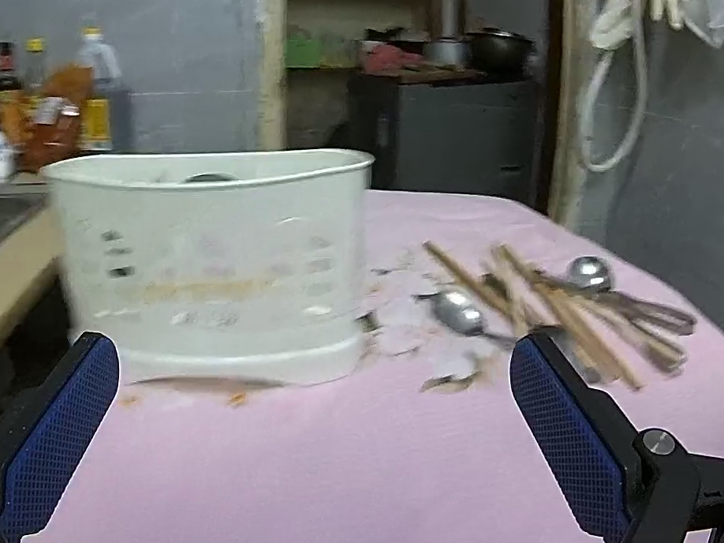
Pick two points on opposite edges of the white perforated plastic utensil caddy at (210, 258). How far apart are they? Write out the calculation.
True size ~ 13.9 cm
Edge pixels: (208, 153), (214, 378)
Apparent size = sqrt((214 - 208)**2 + (378 - 153)**2) = 225 px
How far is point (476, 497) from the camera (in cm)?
18.2
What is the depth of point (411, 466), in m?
0.205
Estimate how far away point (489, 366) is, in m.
0.284
